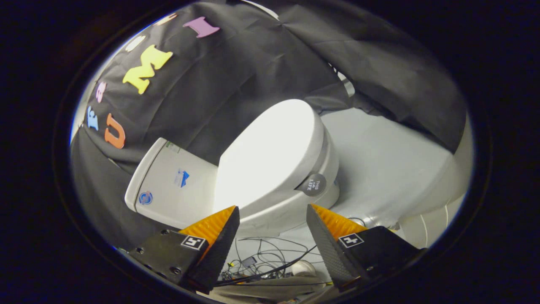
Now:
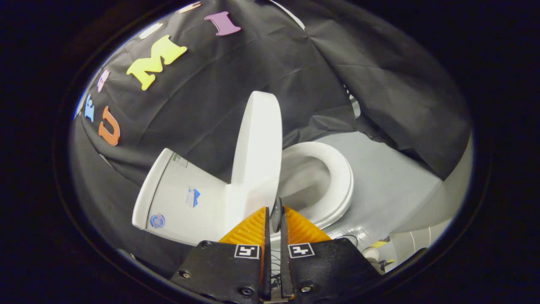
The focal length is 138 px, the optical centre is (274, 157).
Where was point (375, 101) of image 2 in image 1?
[359, 72]
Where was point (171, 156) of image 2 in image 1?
[165, 143]
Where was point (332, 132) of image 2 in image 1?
[327, 111]
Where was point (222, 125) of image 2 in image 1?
[217, 116]
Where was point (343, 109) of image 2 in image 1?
[334, 87]
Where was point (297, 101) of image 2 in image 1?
[286, 85]
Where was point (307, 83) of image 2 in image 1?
[292, 66]
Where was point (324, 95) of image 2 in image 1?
[311, 76]
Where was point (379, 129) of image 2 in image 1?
[373, 102]
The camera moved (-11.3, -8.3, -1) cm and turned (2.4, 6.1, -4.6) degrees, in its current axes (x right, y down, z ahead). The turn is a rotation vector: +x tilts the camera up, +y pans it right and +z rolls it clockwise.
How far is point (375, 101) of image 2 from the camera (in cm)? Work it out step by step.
In image 1: (359, 72)
Lens distortion: too large to triangulate
Depth ≈ 47.8 cm
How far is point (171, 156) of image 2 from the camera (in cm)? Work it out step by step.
In image 1: (165, 143)
Lens distortion: too large to triangulate
Depth ≈ 40.0 cm
